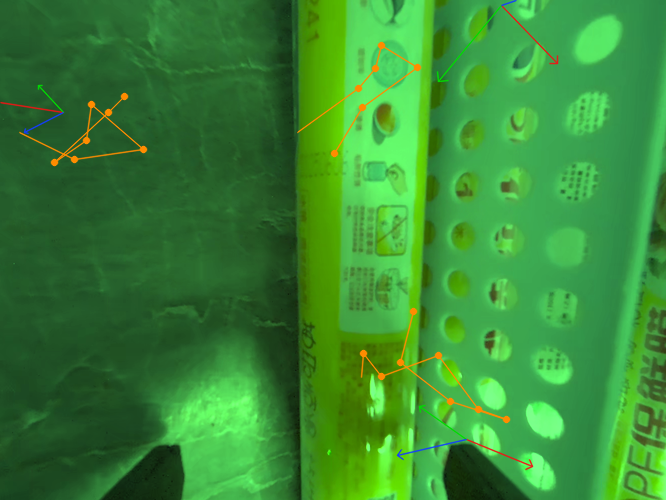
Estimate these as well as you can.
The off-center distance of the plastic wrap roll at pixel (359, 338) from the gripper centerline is 0.6 in to the right.
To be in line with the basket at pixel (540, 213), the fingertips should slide 2.4 in to the right.
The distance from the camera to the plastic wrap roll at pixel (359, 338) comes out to 3.7 in.
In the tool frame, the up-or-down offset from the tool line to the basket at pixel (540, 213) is 2.4 in up.
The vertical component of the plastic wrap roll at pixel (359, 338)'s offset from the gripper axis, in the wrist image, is 1.2 in up.
